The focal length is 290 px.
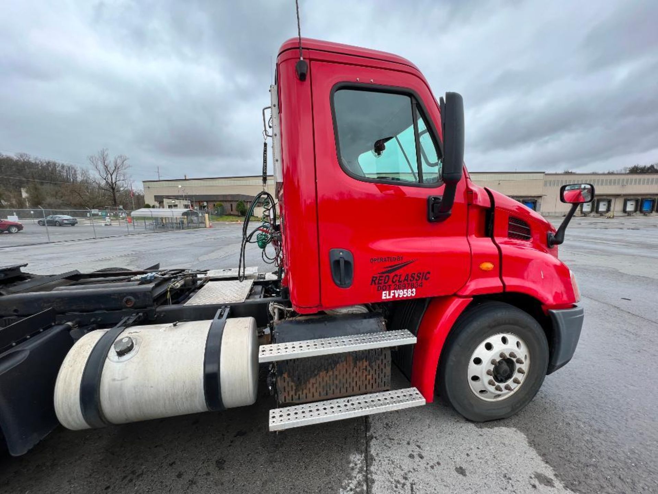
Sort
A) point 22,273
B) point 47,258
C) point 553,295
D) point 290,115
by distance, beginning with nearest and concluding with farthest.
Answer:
point 290,115 < point 553,295 < point 22,273 < point 47,258

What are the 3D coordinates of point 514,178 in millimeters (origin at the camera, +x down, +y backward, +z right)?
(-13068, -55219, 35293)

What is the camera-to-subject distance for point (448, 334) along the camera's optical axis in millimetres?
2277

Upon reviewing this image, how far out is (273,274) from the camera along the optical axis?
401 centimetres

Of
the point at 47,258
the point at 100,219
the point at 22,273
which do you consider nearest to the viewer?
the point at 22,273

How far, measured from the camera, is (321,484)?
1.92m

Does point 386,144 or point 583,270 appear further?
point 583,270

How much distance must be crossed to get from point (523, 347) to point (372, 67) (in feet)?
8.12

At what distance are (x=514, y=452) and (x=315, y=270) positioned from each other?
6.59ft

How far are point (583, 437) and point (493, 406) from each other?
2.21ft

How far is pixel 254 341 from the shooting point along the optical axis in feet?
7.00

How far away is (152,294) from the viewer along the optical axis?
252cm

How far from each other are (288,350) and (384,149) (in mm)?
1558

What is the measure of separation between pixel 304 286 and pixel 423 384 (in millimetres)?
1219

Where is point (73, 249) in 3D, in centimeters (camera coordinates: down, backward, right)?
(13, -1323, -1163)

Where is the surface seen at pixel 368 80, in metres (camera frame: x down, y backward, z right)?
(-1.15, -2.01, 0.27)

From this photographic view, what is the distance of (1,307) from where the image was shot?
239 centimetres

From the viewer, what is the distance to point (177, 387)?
1.93 m

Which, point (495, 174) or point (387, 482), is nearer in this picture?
point (387, 482)

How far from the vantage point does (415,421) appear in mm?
2457

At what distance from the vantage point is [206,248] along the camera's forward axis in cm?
1356

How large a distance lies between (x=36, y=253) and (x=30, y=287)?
12.9 m

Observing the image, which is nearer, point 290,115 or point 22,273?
point 290,115
